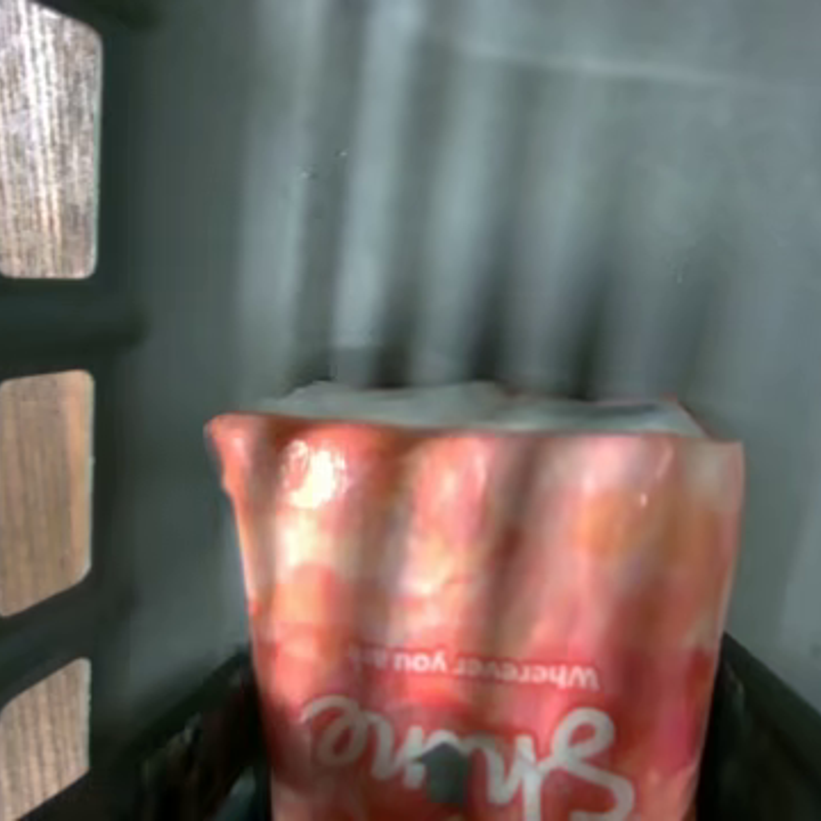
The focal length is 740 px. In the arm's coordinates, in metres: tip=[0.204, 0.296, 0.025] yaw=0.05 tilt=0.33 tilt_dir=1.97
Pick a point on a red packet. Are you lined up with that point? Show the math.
Red packet: at (491, 537)
Going straight down, the gripper lands at: (488, 673)
Gap right in the image ≈ 0.002 m
Gap up in the image ≈ 0.025 m
Image right, in the arm's axes = (cos(yaw), sin(yaw)) = (cos(0.05), sin(0.05)) = (0.999, 0.050)
Image up, in the arm's axes = (-sin(yaw), cos(yaw)) = (-0.050, 0.999)
Move = gap right * image right + gap up * image up = 0.002 * (0.999, 0.050) + 0.025 * (-0.050, 0.999) = (0.001, 0.025) m
Target = tip + move = (0.204, 0.296) + (0.001, 0.025) = (0.205, 0.321) m
Distance to move = sqrt(0.001^2 + 0.025^2) = 0.025 m
Lined up (within 0.02 m)? 0.025 >= 0.02, so no
